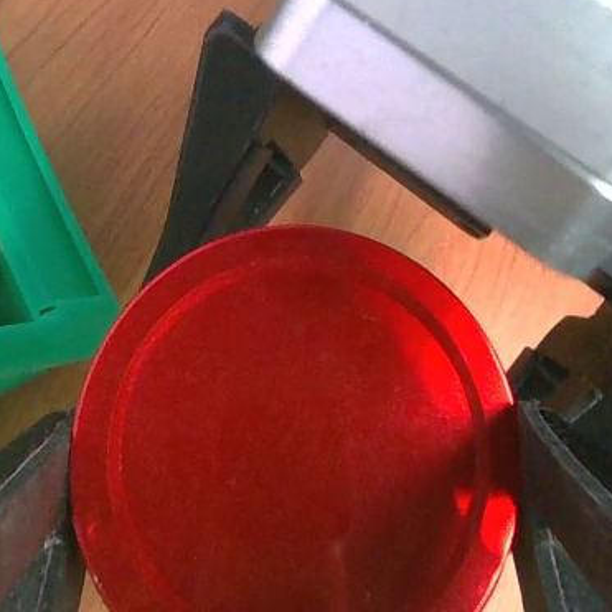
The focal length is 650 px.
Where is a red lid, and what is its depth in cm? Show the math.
Pixel: (296, 437)
Edges: (76, 418), (513, 418)
Size in the image = 513 − 76 = 437 px
Real size ≈ 5.9 cm
Depth = focal length × real size / size in the image = 650 × 5.9 / 437 = 8.8 cm
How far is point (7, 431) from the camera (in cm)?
18.8
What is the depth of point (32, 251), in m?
0.159
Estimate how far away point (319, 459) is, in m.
0.086
